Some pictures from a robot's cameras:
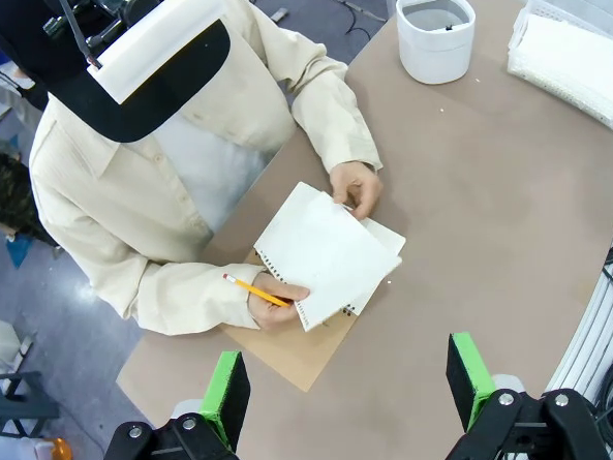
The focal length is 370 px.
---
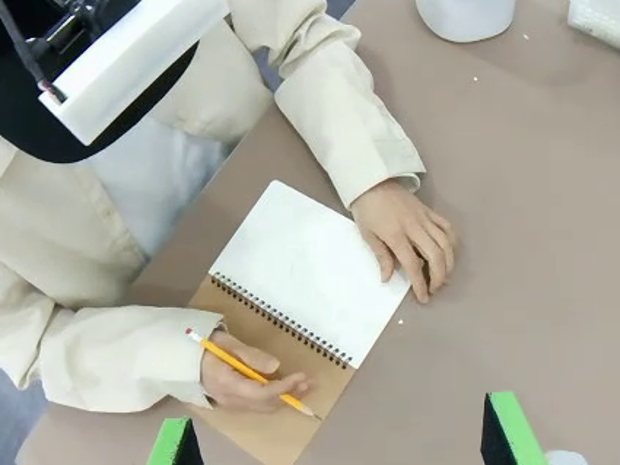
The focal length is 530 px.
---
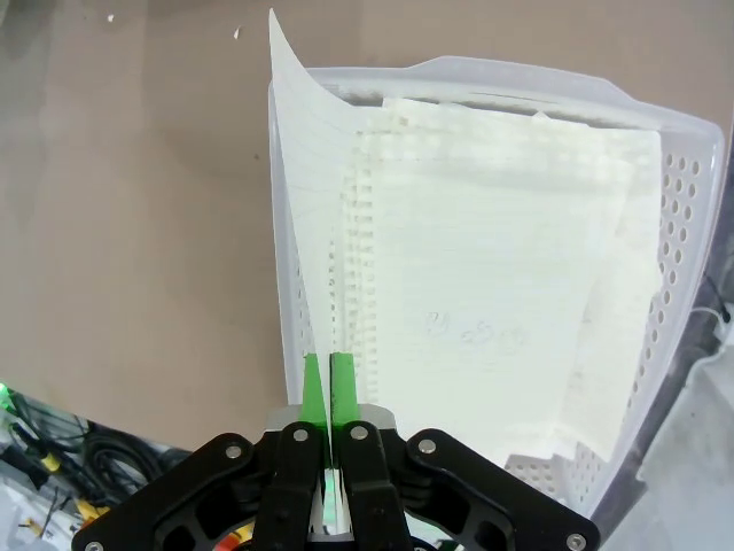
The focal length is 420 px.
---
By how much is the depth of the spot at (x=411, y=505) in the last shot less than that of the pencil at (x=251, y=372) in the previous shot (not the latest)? 41.1 centimetres
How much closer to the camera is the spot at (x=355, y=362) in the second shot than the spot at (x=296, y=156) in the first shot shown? 11.2 centimetres
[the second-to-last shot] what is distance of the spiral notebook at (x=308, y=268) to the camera 59.3 centimetres
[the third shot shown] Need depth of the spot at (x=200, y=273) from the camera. 28.1 centimetres
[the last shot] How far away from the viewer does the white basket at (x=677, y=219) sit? 17.7 centimetres
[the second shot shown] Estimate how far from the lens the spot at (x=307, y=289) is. 58.6 centimetres
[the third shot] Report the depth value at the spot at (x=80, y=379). 34.9 centimetres
